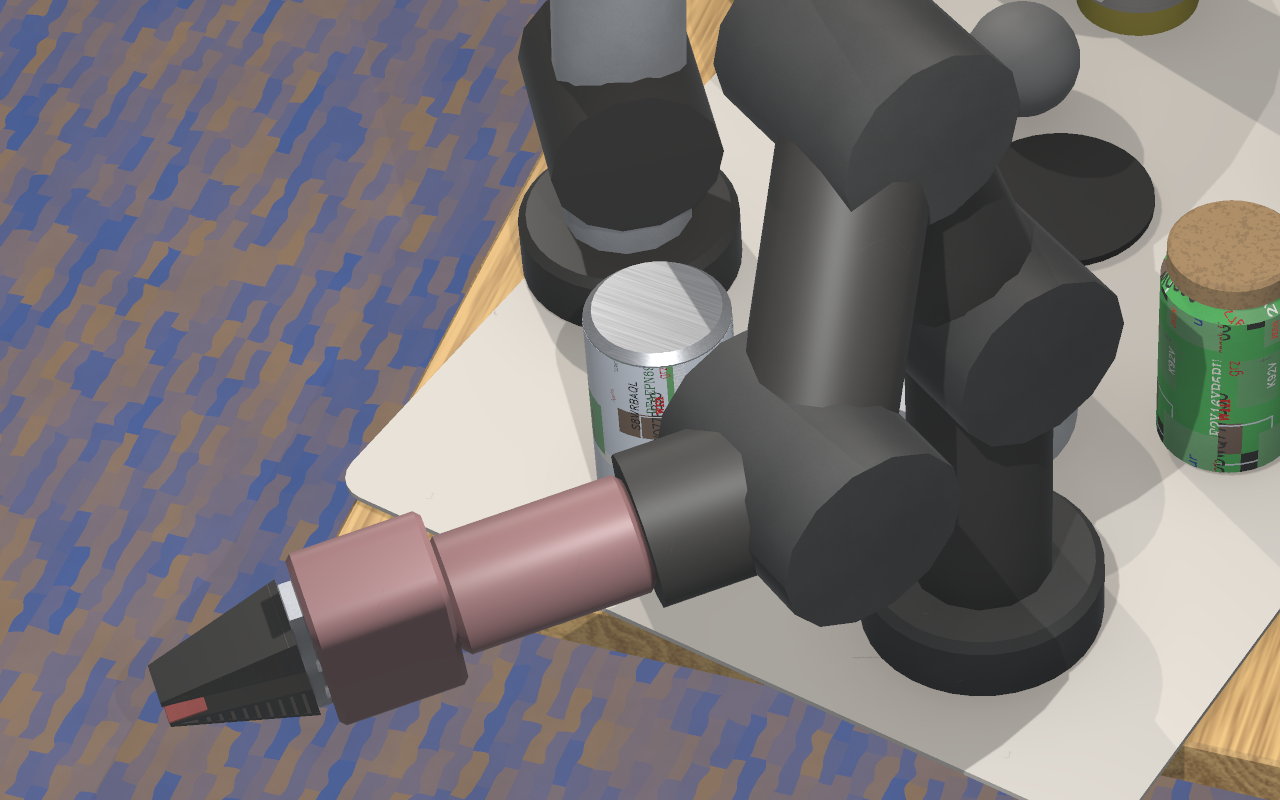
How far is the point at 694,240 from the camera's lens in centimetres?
219.7

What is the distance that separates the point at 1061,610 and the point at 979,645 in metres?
0.04

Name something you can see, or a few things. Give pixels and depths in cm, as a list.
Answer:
- coaster (1081, 192): 225.0 cm

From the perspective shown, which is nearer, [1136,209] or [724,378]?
[724,378]

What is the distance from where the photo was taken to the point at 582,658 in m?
2.99

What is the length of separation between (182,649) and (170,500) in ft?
4.42

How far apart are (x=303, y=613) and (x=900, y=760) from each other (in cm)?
122.1

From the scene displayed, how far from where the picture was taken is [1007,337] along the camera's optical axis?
6.175 feet

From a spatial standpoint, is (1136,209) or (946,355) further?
(1136,209)

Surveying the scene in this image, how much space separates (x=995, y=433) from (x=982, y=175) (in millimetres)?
147

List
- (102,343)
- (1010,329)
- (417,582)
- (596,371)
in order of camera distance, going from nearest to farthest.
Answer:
(417,582)
(1010,329)
(596,371)
(102,343)

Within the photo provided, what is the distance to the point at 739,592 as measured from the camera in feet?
6.84

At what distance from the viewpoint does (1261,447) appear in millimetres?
2103

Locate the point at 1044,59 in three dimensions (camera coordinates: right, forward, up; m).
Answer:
(0.196, 2.257, 0.165)

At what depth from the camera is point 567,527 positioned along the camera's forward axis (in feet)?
5.85

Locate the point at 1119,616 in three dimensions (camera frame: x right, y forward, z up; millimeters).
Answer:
(212, 2062, -96)

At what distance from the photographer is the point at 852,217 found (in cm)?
177.8

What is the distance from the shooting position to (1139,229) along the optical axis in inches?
87.78
